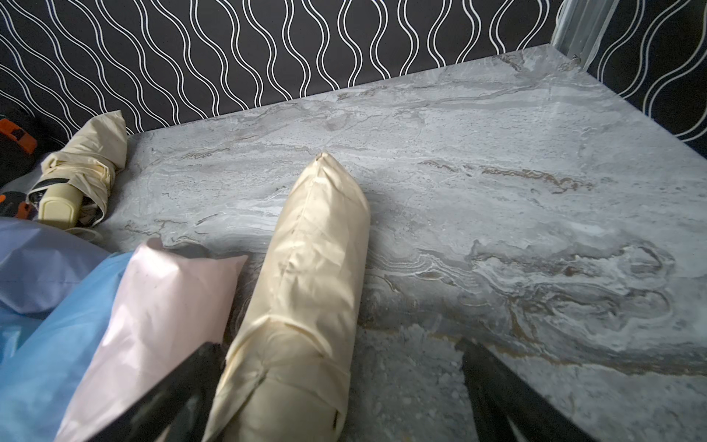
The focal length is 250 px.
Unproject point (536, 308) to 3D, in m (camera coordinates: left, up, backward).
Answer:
(-0.113, -0.050, -0.143)

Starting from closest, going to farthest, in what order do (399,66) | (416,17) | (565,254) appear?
(565,254) → (416,17) → (399,66)

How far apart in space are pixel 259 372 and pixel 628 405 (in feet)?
0.542

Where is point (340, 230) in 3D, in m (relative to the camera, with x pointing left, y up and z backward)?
(0.002, -0.007, -0.141)

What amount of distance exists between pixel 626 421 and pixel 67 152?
0.516 metres

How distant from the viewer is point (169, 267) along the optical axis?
147 mm

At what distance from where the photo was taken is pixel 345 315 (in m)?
0.123

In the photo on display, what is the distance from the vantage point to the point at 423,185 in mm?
220

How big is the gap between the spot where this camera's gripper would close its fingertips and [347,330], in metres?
0.027

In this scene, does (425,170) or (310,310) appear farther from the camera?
(425,170)

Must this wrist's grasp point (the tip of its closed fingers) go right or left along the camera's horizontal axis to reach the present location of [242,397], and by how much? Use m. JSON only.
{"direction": "left", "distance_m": 0.038}

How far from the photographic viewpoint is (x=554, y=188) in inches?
7.49

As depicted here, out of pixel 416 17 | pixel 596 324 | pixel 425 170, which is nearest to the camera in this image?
pixel 596 324

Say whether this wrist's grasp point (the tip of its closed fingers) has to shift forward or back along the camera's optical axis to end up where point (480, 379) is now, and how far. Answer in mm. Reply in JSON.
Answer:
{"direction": "back", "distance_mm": 23}

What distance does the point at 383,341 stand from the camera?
0.150m

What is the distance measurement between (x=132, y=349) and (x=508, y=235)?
23.0cm

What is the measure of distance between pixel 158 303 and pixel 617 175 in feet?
1.047

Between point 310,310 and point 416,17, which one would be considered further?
point 416,17

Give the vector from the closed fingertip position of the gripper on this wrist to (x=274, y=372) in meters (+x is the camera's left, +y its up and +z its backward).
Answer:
(0.028, -0.007, -0.003)

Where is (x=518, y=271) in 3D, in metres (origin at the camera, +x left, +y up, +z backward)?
(-0.113, -0.033, -0.158)

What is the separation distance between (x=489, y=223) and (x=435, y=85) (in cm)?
21.7

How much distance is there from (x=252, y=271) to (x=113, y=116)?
377 millimetres

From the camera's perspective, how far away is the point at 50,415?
0.122 metres

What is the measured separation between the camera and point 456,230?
0.609 feet

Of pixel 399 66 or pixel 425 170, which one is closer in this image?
pixel 425 170

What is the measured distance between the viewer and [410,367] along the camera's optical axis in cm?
13.9

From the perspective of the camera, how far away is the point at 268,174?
280 millimetres
